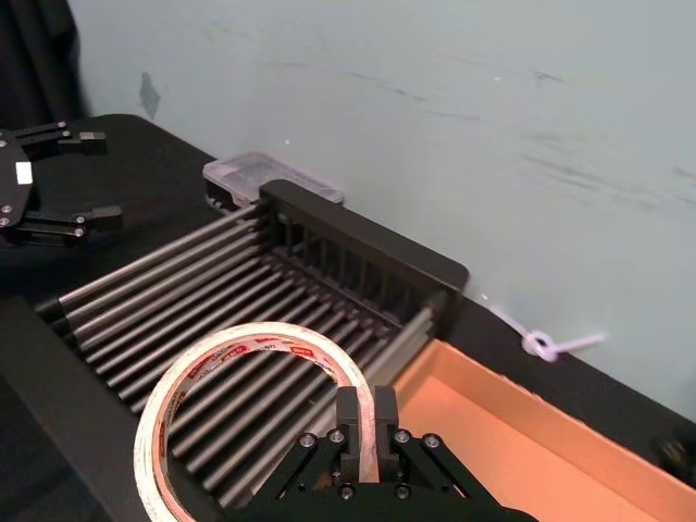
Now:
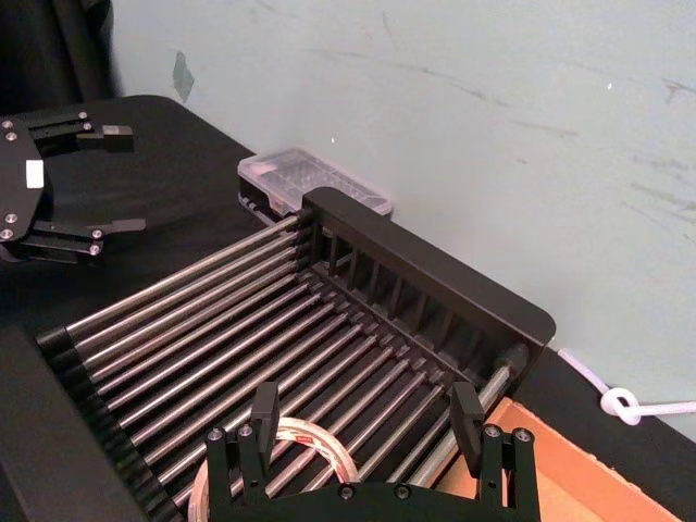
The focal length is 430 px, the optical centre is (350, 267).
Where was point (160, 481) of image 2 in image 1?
hidden
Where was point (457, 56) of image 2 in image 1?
[380, 61]
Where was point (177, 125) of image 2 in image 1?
[146, 139]
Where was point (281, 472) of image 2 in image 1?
[249, 412]
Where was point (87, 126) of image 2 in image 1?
[66, 133]
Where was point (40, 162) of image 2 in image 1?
[28, 163]
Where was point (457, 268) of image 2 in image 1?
[390, 235]
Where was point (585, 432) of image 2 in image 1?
[509, 368]
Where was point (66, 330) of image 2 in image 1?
[59, 300]
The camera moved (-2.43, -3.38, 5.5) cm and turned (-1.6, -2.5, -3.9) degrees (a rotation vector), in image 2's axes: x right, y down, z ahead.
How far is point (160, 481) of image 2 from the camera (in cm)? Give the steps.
In image 1: hidden, so can't triangulate
Depth by eye ≈ 24.3 cm
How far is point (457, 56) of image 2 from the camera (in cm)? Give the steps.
In image 1: (380, 61)
Lens distortion: small
With the camera's turn undone = (380, 61) rotated by (1.6, 2.5, 3.9) degrees = (414, 48)
Shift in x = 414 - 457 = -43 px
Pixels from centre = 414 - 350 = 64 px
Depth = (focal length * move right - pixels from centre * move ahead) / shift = (430 * (-2.43) - 64 * 5.5) / (-43) = (-1044.9 - 352) / (-43) = -1396.9 / (-43) = 32.5 cm
